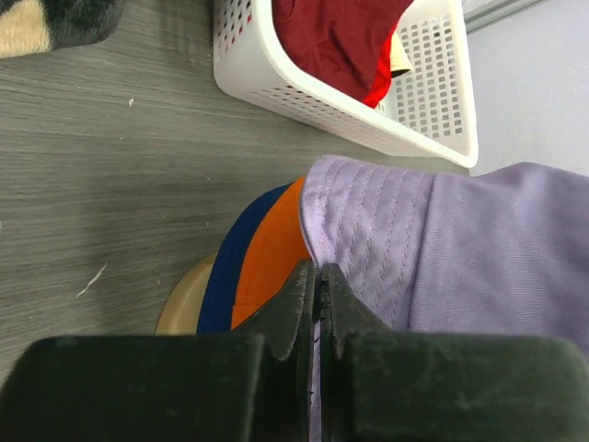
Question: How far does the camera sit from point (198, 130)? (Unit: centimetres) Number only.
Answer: 31.8

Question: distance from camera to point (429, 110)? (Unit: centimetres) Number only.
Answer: 50.0

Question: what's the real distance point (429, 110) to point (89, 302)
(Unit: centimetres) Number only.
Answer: 43.5

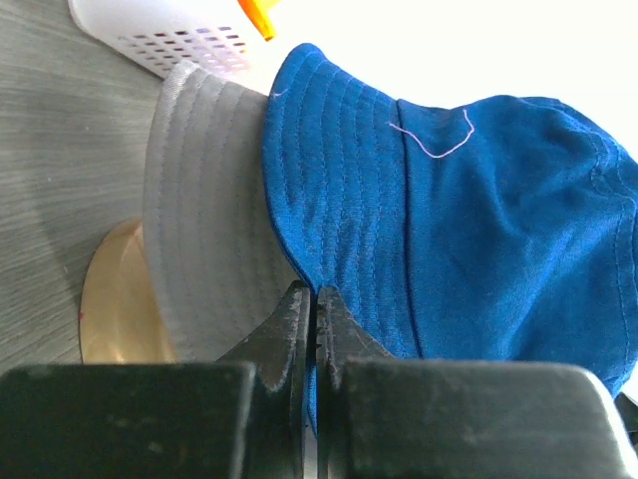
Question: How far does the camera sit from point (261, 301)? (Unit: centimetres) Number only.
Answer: 16.0

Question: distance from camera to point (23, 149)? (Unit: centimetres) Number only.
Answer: 20.1

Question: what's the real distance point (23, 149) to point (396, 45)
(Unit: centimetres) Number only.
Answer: 70.2

